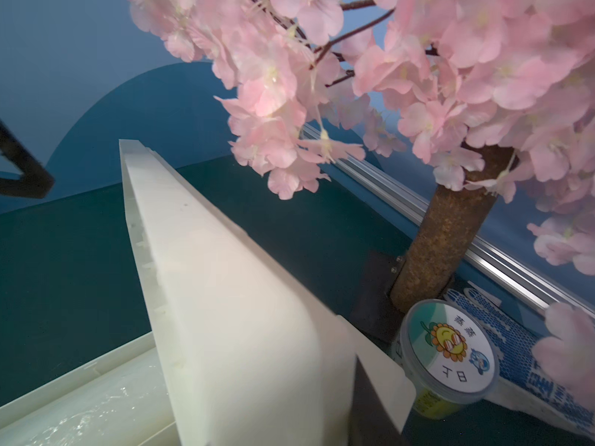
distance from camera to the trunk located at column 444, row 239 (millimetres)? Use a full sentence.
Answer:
Looking through the camera, the trunk located at column 444, row 239 is about 260 millimetres away.
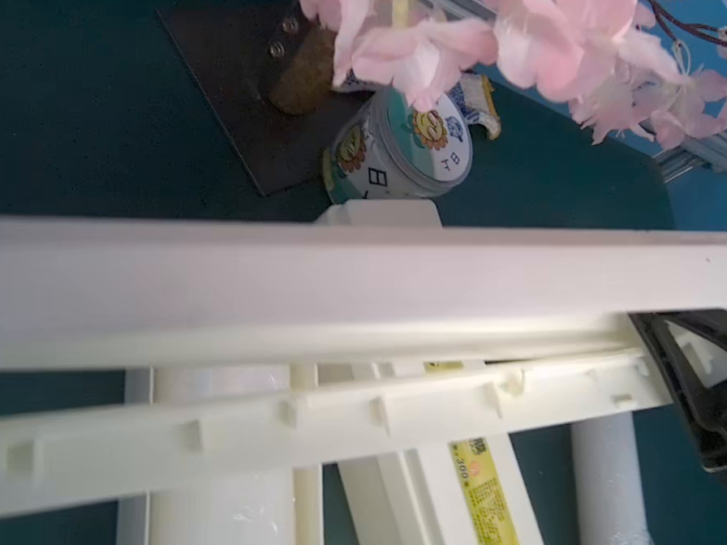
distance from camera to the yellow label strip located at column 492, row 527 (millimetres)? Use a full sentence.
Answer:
Looking through the camera, the yellow label strip located at column 492, row 527 is about 288 millimetres away.
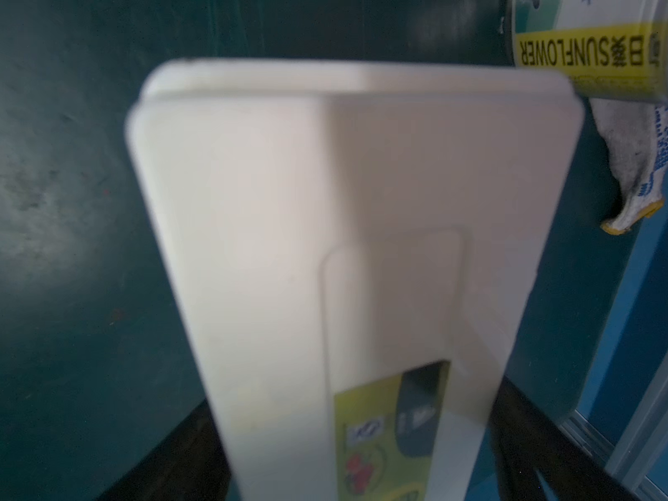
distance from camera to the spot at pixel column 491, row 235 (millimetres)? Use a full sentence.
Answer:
Looking through the camera, the spot at pixel column 491, row 235 is about 60 millimetres away.
